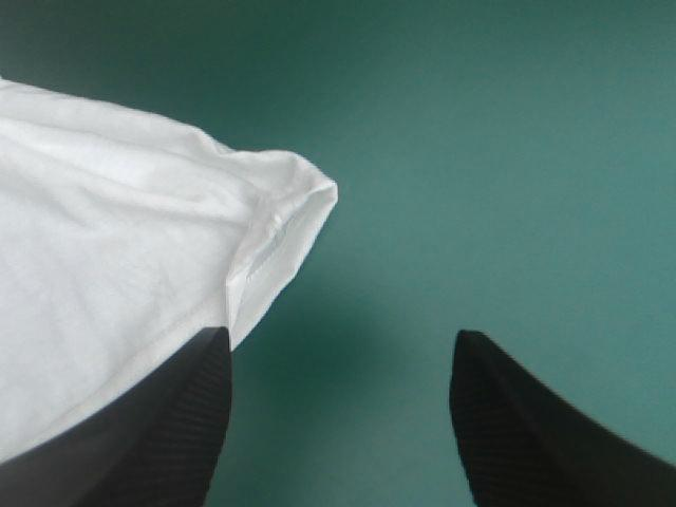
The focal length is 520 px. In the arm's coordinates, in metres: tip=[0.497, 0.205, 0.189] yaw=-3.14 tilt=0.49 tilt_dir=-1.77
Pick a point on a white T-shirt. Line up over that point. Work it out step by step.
White T-shirt: pixel (149, 232)
Going straight down, the gripper lands at: (314, 333)
Error right in the image ≈ -0.068 m
Error up in the image ≈ 0.040 m
Image right, in the arm's axes = (cos(yaw), sin(yaw)) = (cos(-3.14), sin(-3.14)) = (-1.000, -0.002)
Image up, in the arm's axes = (-sin(yaw), cos(yaw)) = (0.002, -1.000)
Move = error right * image right + error up * image up = -0.068 * (-1.000, -0.002) + 0.040 * (0.002, -1.000) = (0.068, -0.040) m
New position = tip + move = (0.497, 0.205) + (0.068, -0.040) = (0.565, 0.165) m
Distance to move = sqrt(0.068^2 + (-0.040)^2) = 0.079 m
Lined up before the move (within 0.02 m)? 0.079 >= 0.02, so no
